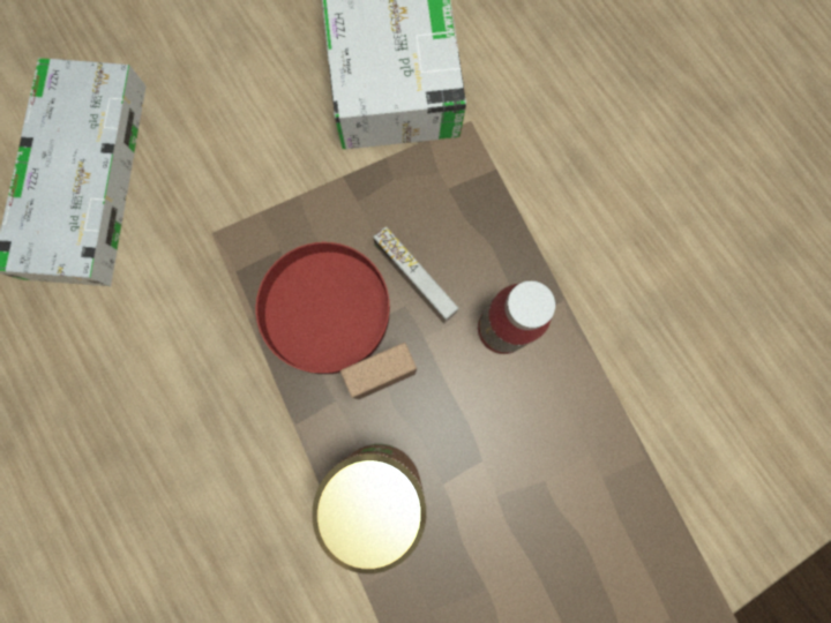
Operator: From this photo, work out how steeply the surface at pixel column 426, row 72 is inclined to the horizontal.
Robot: ~0°
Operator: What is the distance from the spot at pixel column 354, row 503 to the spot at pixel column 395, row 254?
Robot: ~20cm
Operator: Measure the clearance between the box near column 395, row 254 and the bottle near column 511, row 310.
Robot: ~2cm
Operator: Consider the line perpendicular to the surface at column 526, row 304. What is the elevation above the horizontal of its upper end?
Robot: ~90°
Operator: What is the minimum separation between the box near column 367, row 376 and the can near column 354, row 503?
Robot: ~4cm
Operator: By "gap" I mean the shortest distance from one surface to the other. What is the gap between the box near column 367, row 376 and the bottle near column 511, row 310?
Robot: ~6cm
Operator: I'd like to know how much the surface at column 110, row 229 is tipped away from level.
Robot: ~90°
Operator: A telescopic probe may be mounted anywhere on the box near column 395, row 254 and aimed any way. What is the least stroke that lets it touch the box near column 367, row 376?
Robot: ~4cm
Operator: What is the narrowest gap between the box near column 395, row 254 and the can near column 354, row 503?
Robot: ~11cm
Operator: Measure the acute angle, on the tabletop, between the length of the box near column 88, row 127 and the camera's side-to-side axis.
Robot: ~86°
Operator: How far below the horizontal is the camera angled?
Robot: ~80°
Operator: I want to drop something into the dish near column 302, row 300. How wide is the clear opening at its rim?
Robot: ~10cm
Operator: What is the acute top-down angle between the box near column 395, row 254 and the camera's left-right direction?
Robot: ~49°
